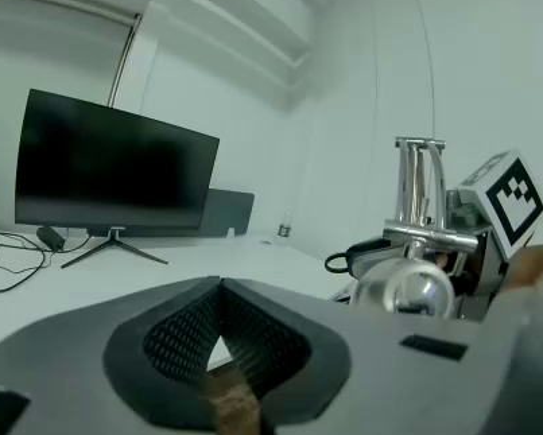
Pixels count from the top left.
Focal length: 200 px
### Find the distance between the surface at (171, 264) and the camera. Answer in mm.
I'd say 617mm.

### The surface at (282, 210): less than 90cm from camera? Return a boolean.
False

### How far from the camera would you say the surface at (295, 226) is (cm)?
The depth is 124.0cm.

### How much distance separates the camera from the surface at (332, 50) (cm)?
About 102.2cm.

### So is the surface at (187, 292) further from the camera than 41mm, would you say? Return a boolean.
True

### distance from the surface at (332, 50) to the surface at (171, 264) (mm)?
Roughly 1443mm.

